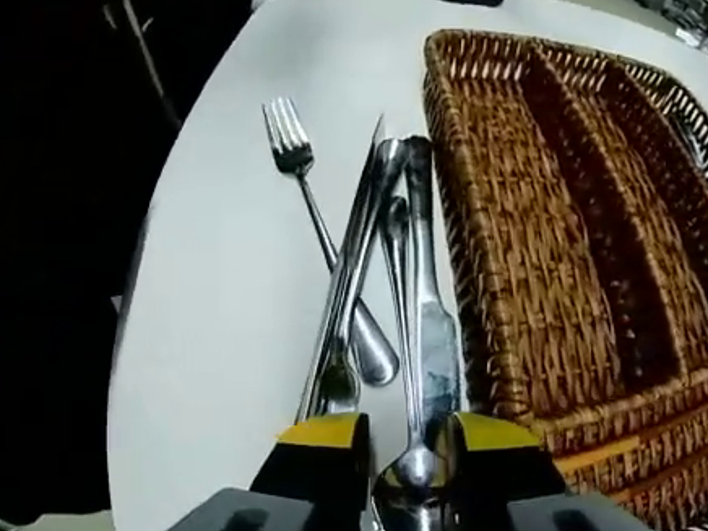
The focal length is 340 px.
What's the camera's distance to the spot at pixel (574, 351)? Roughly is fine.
14 centimeters

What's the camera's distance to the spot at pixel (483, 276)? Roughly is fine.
12 centimeters

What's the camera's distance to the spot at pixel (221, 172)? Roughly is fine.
23 centimeters

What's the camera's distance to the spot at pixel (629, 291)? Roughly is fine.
13 centimeters

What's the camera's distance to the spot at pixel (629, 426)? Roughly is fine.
11 centimeters

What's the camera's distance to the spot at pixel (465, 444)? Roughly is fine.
9 centimeters

